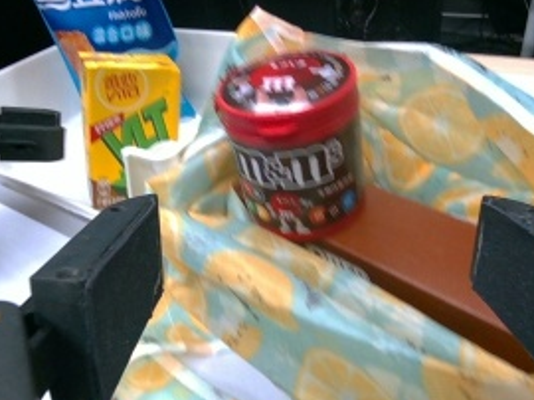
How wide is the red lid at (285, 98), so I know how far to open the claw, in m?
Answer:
Looks like 0.061 metres.
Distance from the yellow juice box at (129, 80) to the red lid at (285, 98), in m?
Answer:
It comes to 0.163 metres.
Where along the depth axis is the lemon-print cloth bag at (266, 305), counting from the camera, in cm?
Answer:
About 16.7 centimetres.
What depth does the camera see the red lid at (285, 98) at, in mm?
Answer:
Its depth is about 177 millimetres.
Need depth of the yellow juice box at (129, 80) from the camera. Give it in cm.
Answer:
About 29.5 centimetres.
